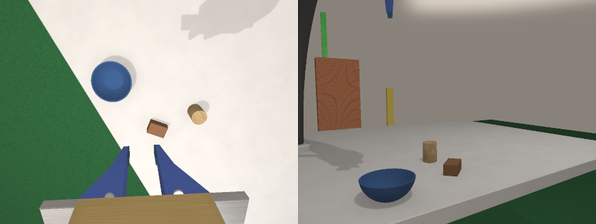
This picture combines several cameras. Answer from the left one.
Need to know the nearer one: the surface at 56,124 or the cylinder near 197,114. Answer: The cylinder near 197,114 sits closer.
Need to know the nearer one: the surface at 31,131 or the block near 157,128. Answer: The block near 157,128 sits closer.
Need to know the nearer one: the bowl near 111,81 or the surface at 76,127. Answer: The bowl near 111,81 sits closer.
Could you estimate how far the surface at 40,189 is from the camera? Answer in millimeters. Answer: The surface at 40,189 sits about 1328 millimeters away.
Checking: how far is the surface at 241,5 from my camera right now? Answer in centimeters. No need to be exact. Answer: The camera is 41 centimeters from the surface at 241,5.
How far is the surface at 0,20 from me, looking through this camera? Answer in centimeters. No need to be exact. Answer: I'd say 95 centimeters.
